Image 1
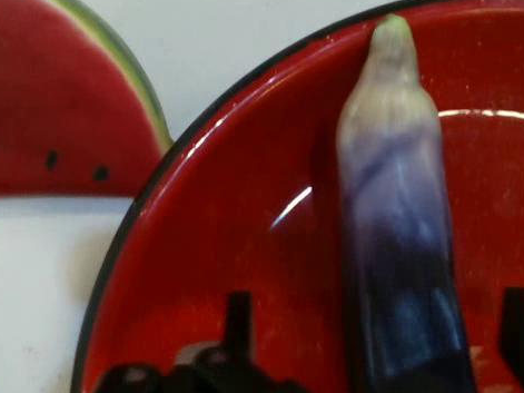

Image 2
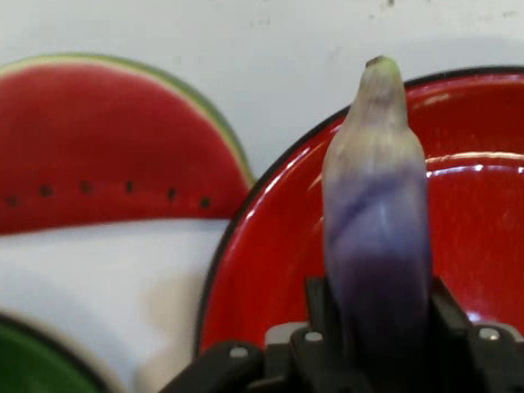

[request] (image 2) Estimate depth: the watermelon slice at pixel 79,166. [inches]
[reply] It's about 11.5 inches away.
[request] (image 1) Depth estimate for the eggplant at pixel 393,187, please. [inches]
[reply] Approximately 7.3 inches.
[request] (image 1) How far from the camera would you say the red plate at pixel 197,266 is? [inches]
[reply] 8.3 inches from the camera.
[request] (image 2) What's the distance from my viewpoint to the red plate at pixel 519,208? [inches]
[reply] 11.6 inches.
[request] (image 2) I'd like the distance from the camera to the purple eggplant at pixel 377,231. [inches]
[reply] The purple eggplant at pixel 377,231 sits about 5.8 inches away.
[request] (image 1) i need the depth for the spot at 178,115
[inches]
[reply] 9.0 inches, roughly.
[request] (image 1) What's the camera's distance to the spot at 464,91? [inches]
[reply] Its depth is about 8.6 inches.
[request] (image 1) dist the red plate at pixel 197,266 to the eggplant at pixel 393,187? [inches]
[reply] It's about 2.6 inches.
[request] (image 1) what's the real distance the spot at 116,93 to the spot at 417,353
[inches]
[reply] That's roughly 4.5 inches.
